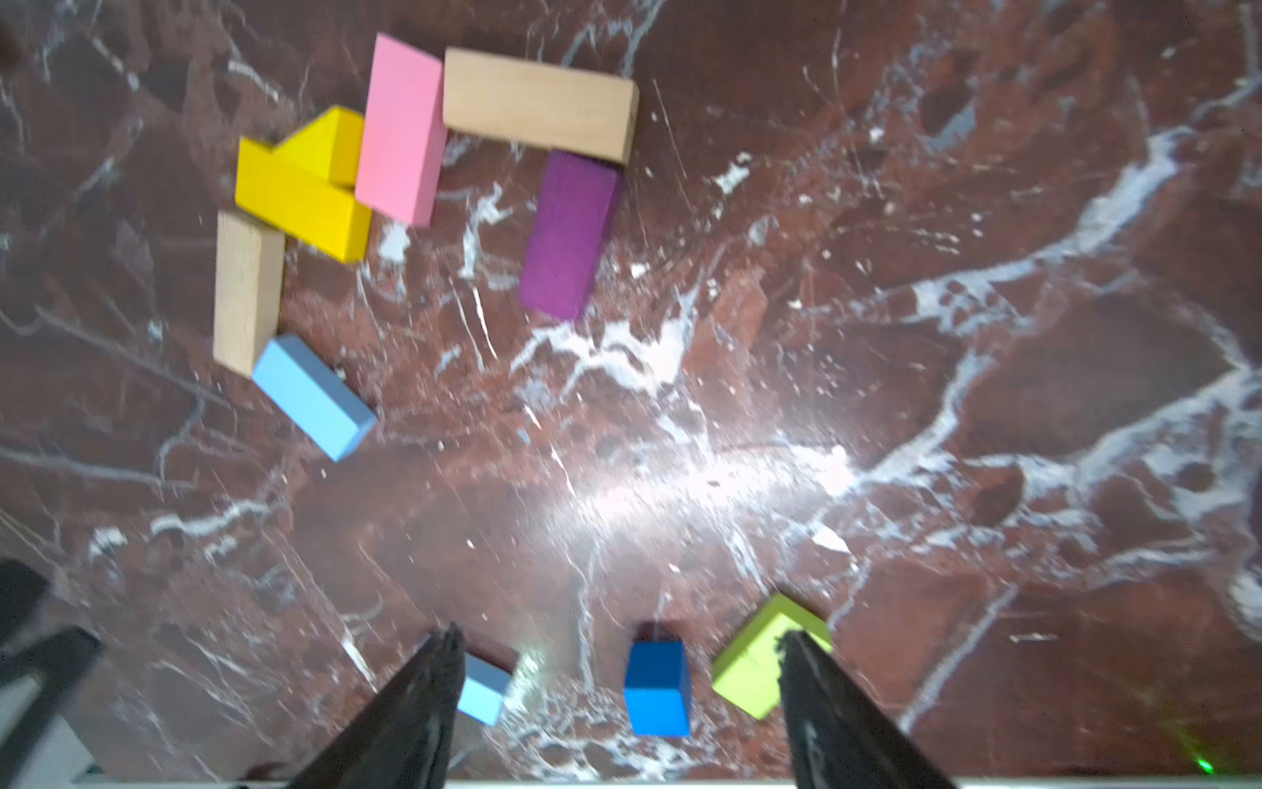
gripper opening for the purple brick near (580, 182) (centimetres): 3
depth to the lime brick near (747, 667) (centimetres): 22
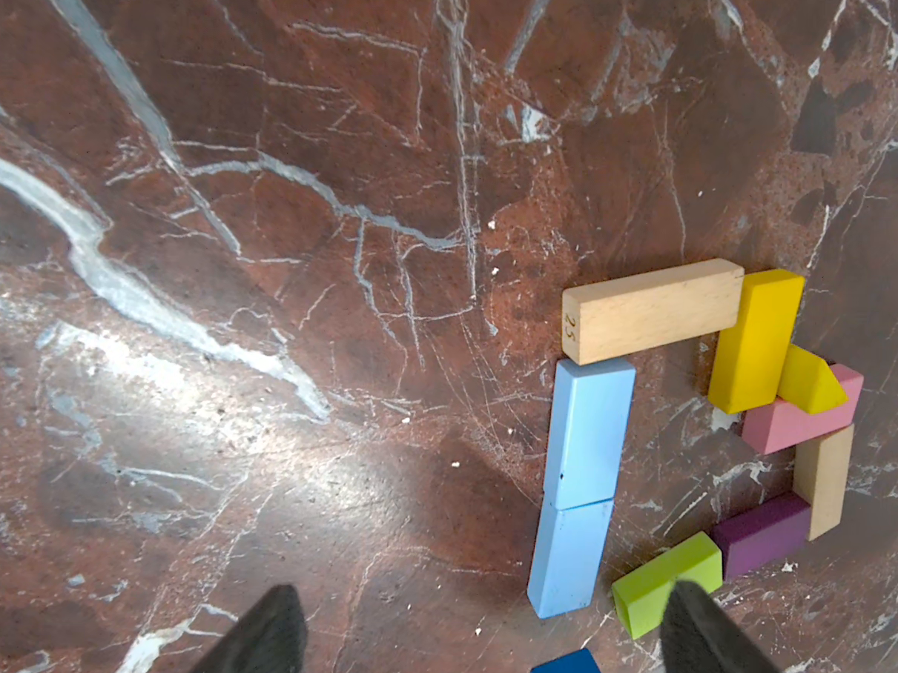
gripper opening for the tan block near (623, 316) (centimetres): 3
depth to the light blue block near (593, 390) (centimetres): 20
